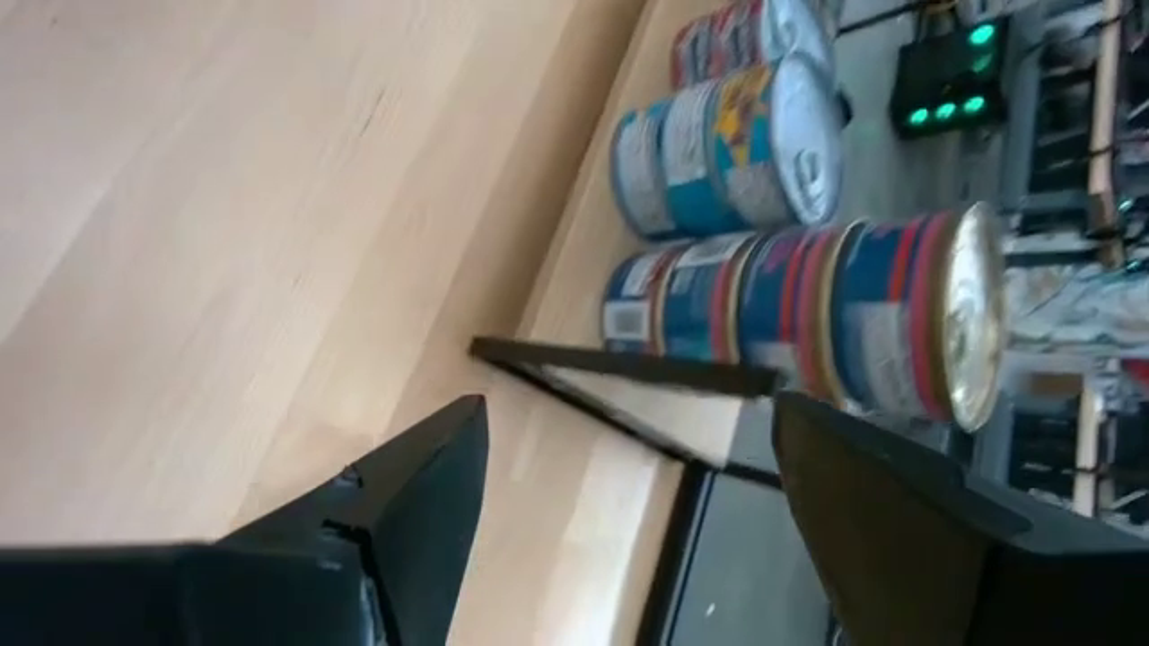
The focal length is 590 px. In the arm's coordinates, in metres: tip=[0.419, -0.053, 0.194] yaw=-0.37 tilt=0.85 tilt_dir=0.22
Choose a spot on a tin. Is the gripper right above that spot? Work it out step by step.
Tin: pixel (920, 271)
Where the gripper would land: (287, 387)
Error right in the image ≈ 0.144 m
Error up in the image ≈ 0.043 m
Image right, in the arm's axes = (cos(yaw), sin(yaw)) = (cos(-0.37), sin(-0.37)) = (0.932, -0.362)
Image up, in the arm's axes = (-sin(yaw), cos(yaw)) = (0.362, 0.932)
Move = error right × image right + error up × image up = 0.144 × (0.932, -0.362) + 0.043 × (0.362, 0.932) = (0.150, -0.012) m
New position = tip + move = (0.419, -0.053) + (0.150, -0.012) = (0.569, -0.065) m
Distance to move = √(0.150² + (-0.012)²) = 0.150 m
Lined up (within 0.02 m)? 0.150 ≥ 0.02, so no
